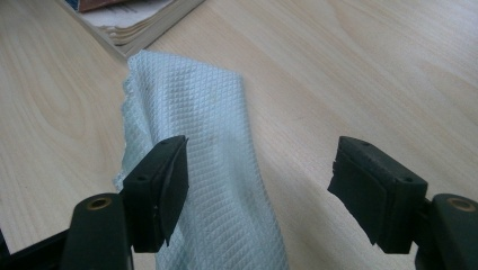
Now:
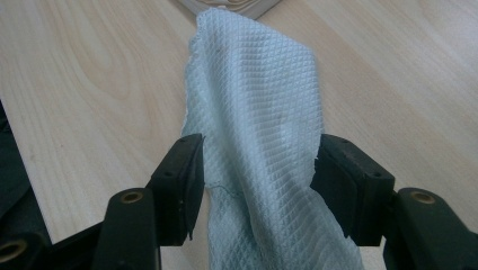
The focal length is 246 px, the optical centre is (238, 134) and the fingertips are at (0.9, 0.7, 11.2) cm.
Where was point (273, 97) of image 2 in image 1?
[203, 121]
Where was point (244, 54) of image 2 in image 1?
[169, 89]
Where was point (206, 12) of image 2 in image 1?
[136, 56]
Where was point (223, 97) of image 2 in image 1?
[152, 129]
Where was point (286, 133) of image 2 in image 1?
[219, 152]
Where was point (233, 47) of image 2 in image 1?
[159, 84]
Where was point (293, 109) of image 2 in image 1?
[223, 130]
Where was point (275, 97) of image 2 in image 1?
[205, 121]
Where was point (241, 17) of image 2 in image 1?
[168, 55]
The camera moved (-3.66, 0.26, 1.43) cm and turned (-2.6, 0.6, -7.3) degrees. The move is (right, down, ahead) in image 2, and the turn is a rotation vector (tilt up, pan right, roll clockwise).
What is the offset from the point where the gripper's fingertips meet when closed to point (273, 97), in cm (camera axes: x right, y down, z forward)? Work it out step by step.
In image 1: (203, 121)
Lens distortion: small
Corrected for the turn = (203, 121) rotated by (2.6, -0.6, 7.3) degrees = (203, 105)
Parallax in x = 203 - 273 = -70 px
Pixels from centre = 203 - 238 = -35 px
Depth = (focal length × move right - pixels from centre × move ahead) / parallax = (246 × (-3.66) - (-35) × 1.43) / (-70) = (-900.36 - (-50.05)) / (-70) = -850.31 / (-70) = 12.1 cm
Right of the camera = (x - centre x) × depth / focal length = (273 - 238) × 12.1 / 246 = 1.7 cm
Down from the camera = (y - centre y) × depth / focal length = (97 - 134) × 12.1 / 246 = -1.8 cm
Offset = (right, down, depth) - fingertips = (1.7, -1.8, 12.1) - (0.9, 0.7, 11.2) = (0.8, -2.5, 0.9) cm
If I closed now, would that point be between the fingertips? no
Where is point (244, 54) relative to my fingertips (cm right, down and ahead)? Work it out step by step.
In image 1: (169, 89)
Lens distortion: small
Corrected for the turn = (169, 89) rotated by (2.6, -0.6, 7.3) degrees = (173, 69)
Parallax in x = 173 - 244 = -71 px
Pixels from centre = 173 - 238 = -65 px
Depth = (focal length × move right - pixels from centre × move ahead) / parallax = (246 × (-3.66) - (-65) × 1.43) / (-71) = (-900.36 - (-92.95)) / (-71) = -807.41 / (-71) = 11.4 cm
Right of the camera = (x - centre x) × depth / focal length = (244 - 238) × 11.4 / 246 = 0.3 cm
Down from the camera = (y - centre y) × depth / focal length = (54 - 134) × 11.4 / 246 = -3.7 cm
Offset = (right, down, depth) - fingertips = (0.3, -3.7, 11.4) - (0.9, 0.7, 11.2) = (-0.6, -4.4, 0.2) cm
If I closed now, would that point be between the fingertips? no
